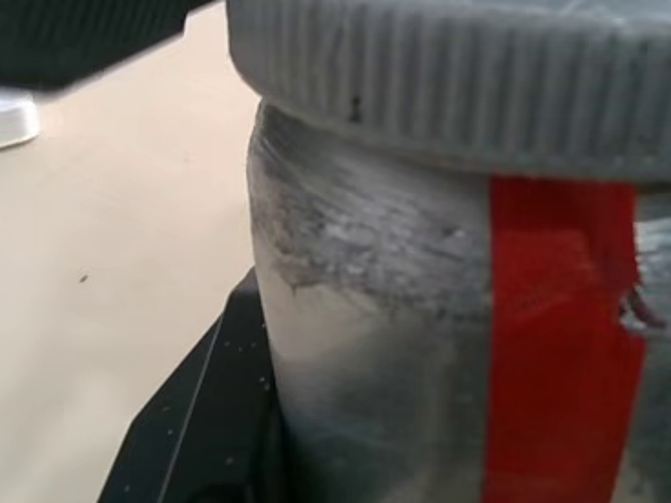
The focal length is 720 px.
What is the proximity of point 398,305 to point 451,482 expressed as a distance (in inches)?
0.59

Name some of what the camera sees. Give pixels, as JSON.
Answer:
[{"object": "jar", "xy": [542, 389]}]

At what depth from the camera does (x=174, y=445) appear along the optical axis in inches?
2.47

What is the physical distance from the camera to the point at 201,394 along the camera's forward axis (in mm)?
67

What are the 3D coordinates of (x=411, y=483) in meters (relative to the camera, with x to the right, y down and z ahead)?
(0.006, 0.019, 0.058)

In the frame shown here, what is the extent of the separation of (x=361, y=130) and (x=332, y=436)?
0.03m

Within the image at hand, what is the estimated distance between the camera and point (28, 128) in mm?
320

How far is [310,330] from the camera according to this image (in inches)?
2.29

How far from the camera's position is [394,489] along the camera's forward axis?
5.8 centimetres

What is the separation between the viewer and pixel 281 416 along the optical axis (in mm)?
66

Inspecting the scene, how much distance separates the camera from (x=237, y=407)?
2.55 inches

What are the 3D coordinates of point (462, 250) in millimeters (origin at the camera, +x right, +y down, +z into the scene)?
(9, 0, 52)

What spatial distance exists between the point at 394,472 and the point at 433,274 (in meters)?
0.02

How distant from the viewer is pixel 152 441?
0.06 m
